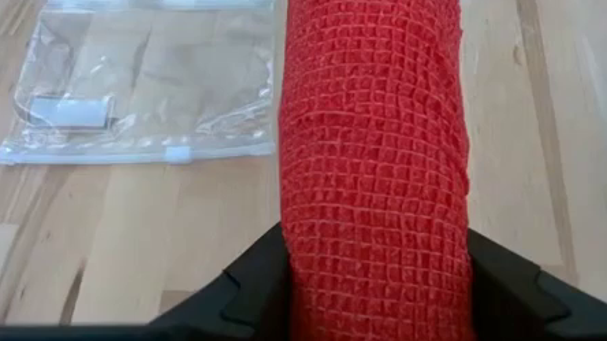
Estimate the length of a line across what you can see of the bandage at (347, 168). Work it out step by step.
Real span ≈ 3.8 cm
Edge pixels: (278, 171), (467, 164)
Span in the image = √((467 - 278)² + (171 - 164)²) = 189 px
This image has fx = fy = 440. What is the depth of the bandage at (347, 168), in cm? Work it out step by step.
Depth = focal length × real span / span in the image = 440 × 3.8 / 189 = 8.8 cm
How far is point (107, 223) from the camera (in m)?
0.24
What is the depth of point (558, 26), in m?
0.32
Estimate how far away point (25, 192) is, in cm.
24.9
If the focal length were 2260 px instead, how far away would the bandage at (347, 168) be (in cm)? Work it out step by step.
Depth = focal length × real span / span in the image = 2260 × 3.8 / 189 = 45.4 cm
